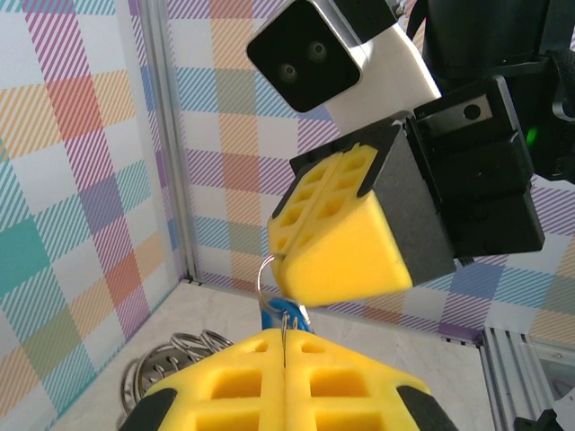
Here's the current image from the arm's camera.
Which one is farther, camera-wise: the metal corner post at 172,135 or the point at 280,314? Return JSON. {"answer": "metal corner post"}
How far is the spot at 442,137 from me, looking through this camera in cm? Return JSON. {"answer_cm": 14.7}
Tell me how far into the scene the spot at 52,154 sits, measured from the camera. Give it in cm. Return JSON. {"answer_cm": 53.8}
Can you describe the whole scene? Two robot grippers with yellow ridged fingers meet over a pale work surface, with a small blue item on a metal ring between them. A shiny metal object with loops lies to the left. Behind them are panels with a colourful checked pattern, joined at a metal post.
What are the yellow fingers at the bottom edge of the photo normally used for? Gripping and holding objects
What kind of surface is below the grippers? A pale, whitish tabletop
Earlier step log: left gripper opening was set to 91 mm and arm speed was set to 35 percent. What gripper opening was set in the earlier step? The left gripper opening was set to 91 mm.
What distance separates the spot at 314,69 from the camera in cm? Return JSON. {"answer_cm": 15.1}
